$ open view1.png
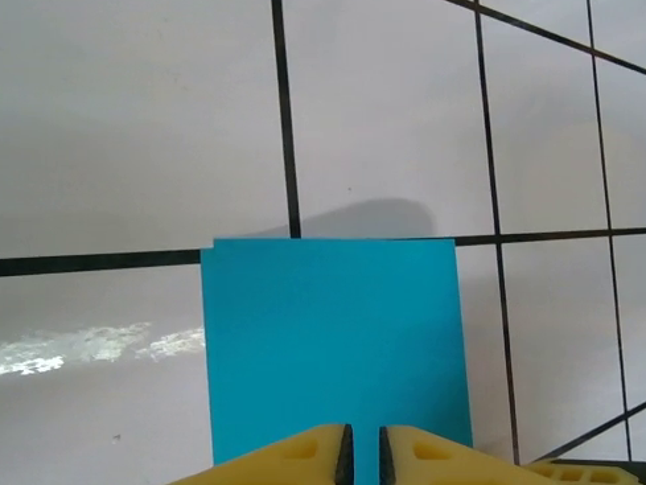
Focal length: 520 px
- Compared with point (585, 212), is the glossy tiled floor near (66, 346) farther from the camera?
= No.
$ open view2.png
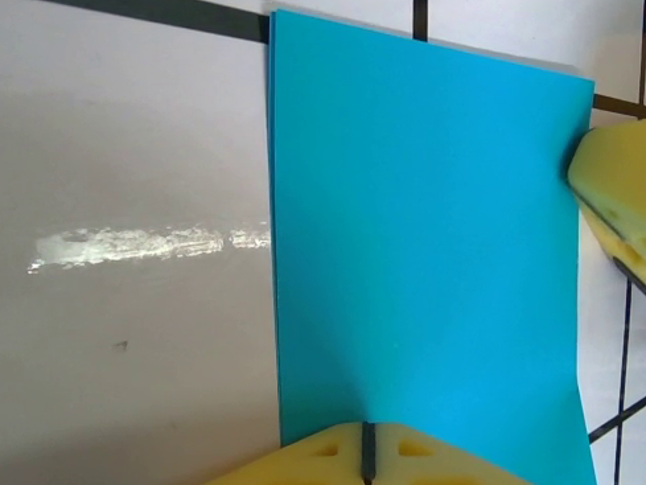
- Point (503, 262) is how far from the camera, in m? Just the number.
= 0.115
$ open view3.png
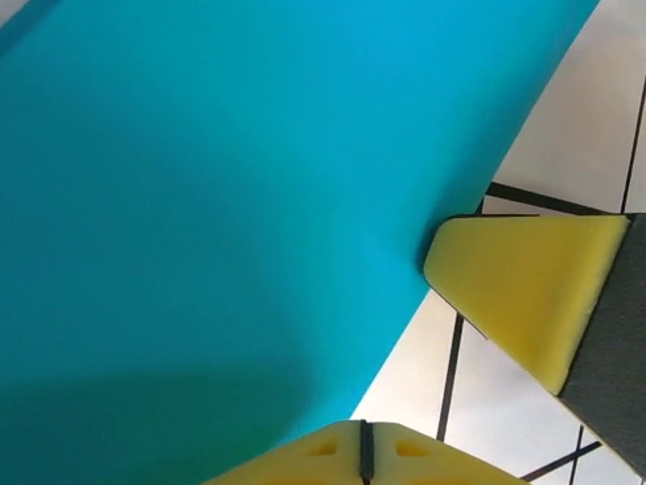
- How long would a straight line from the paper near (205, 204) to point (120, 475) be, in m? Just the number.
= 0.046
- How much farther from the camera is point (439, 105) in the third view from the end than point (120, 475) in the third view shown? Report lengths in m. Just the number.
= 0.118
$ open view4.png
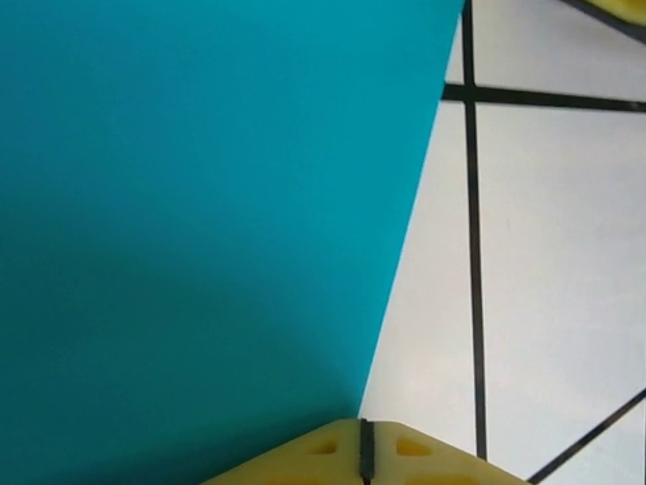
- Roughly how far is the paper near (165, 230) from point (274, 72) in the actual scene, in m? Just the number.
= 0.029
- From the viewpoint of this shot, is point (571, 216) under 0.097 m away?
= No.
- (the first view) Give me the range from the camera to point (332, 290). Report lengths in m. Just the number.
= 0.167
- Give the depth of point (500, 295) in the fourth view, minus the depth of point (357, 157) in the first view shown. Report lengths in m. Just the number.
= -0.057
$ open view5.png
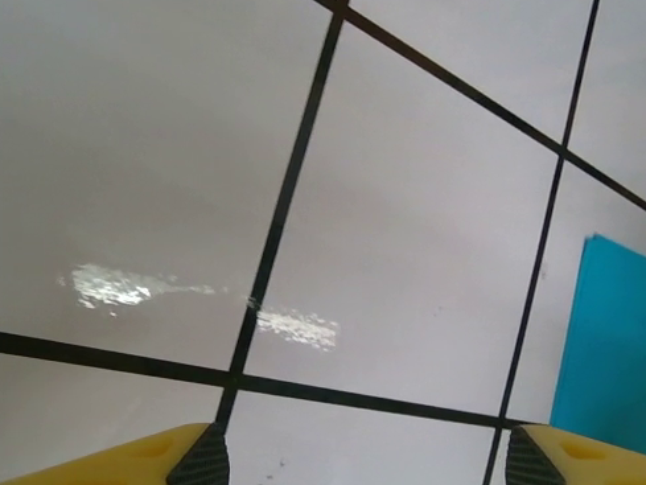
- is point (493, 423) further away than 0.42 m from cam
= No.
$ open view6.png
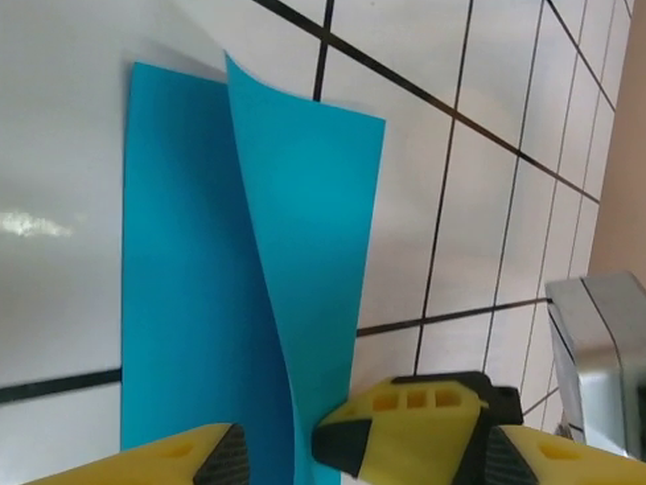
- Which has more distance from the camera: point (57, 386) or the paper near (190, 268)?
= paper near (190, 268)
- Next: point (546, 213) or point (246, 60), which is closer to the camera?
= point (246, 60)
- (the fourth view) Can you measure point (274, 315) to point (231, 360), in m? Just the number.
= 0.009
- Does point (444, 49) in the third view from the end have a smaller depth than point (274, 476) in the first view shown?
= No.
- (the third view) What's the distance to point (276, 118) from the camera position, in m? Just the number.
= 0.096
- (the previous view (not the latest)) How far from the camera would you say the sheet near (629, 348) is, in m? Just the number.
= 0.212
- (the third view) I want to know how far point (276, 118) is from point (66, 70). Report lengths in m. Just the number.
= 0.034
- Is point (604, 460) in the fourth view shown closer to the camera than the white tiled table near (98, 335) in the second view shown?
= No.
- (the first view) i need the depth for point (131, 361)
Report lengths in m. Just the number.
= 0.132
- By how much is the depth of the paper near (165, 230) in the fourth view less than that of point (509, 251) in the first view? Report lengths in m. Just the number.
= 0.152
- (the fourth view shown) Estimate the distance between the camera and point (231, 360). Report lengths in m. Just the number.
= 0.076
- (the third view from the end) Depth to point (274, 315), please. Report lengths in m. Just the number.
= 0.080
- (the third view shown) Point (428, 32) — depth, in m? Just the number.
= 0.117
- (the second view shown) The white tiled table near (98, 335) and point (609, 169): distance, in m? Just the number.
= 0.112
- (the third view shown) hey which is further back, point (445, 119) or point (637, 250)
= point (445, 119)
